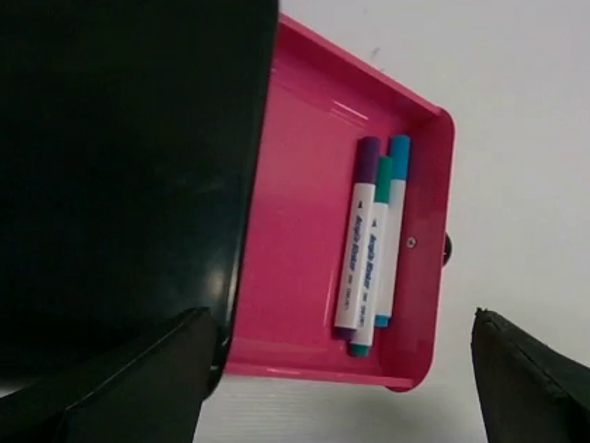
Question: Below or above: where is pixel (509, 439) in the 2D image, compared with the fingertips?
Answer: Below

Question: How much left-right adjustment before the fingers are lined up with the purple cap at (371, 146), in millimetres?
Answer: Right: 14 millimetres

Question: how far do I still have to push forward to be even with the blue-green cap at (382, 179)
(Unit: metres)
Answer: 0.17 metres

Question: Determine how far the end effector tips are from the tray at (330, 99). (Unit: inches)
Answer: 8 inches

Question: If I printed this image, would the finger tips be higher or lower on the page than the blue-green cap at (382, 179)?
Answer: Lower

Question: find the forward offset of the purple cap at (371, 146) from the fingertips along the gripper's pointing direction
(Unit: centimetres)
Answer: 18 centimetres

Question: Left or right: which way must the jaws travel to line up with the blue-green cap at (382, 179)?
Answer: Right

